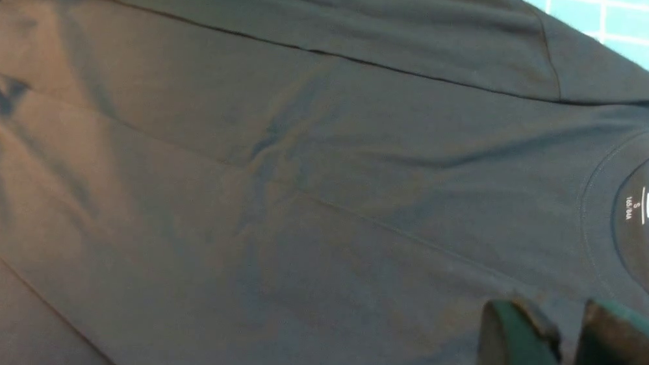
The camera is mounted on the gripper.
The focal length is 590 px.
### I'd like to know the distance between the shirt at (293,171) and the collar at (610,180).
Close to 232mm.

### The collar at (610,180) is how far from the camera?
About 432mm.

### Depth to the shirt at (293,171), please.
Looks like 451mm.

